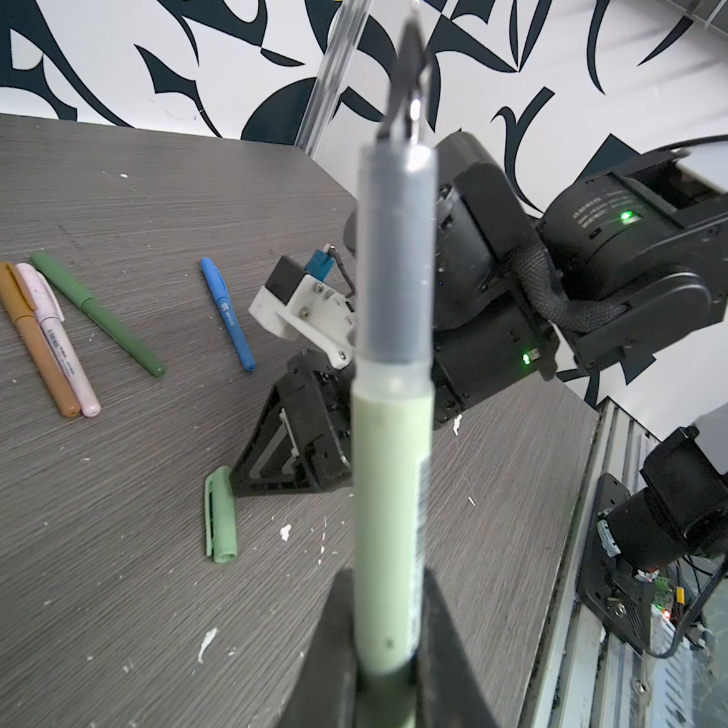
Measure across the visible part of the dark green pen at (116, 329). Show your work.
Actual size: about 14.1 cm
Edges: (32, 253), (164, 373)
Size in the image = sqrt((164 - 32)^2 + (373 - 253)^2) = 178 px
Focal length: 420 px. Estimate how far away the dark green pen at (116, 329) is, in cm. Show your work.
Distance = focal length * actual size / size in the image = 420 * 14.1 / 178 = 33.3 cm
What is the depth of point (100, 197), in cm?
43.3
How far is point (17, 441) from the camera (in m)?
0.247
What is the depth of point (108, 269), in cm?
37.2
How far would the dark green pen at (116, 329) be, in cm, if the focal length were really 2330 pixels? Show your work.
Distance = focal length * actual size / size in the image = 2330 * 14.1 / 178 = 184.6 cm
